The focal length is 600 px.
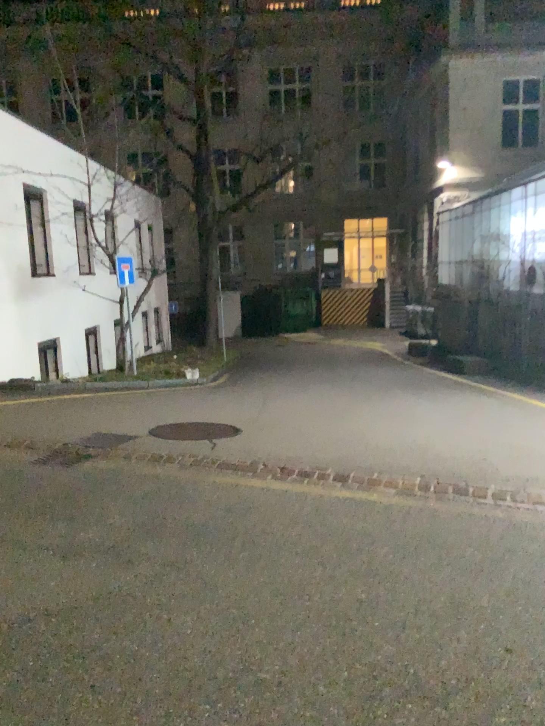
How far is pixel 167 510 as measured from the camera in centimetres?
416

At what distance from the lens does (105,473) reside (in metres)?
4.86

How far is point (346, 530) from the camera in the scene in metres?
3.85

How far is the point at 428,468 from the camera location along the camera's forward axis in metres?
4.88

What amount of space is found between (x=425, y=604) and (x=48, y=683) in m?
1.76

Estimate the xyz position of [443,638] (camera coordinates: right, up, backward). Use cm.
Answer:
(77, -127, -270)

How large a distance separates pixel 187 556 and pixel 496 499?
2252mm

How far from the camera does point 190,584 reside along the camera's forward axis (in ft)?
10.4

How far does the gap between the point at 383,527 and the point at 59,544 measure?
2019 millimetres

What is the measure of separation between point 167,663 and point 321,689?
0.65m

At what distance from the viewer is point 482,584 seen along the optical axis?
3172 millimetres

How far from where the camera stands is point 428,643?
2.66 meters

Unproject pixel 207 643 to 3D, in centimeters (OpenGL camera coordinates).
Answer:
(-28, -128, -265)

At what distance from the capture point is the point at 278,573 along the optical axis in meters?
3.28

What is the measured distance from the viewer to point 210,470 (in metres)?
4.97

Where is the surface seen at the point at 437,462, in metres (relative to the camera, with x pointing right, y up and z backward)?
(1.38, -0.89, -4.99)
